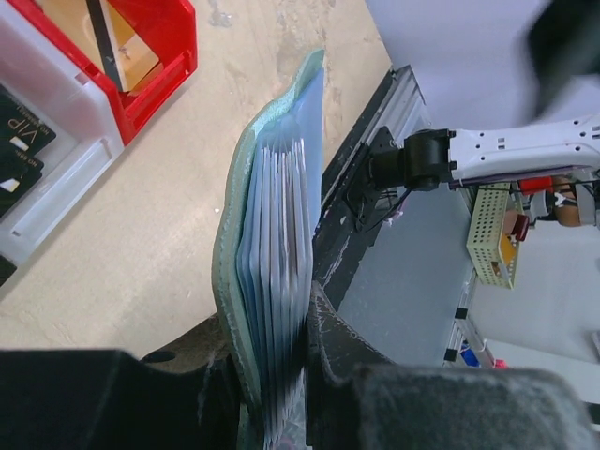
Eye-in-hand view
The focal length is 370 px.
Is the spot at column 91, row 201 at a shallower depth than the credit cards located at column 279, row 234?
No.

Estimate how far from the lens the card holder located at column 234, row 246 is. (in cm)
8.4 cm.

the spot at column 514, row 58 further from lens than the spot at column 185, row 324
Yes.

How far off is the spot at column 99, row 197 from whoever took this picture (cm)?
32.3 cm.

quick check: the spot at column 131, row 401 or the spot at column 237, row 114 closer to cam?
The spot at column 131, row 401.

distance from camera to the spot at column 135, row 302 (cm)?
34.1 cm.

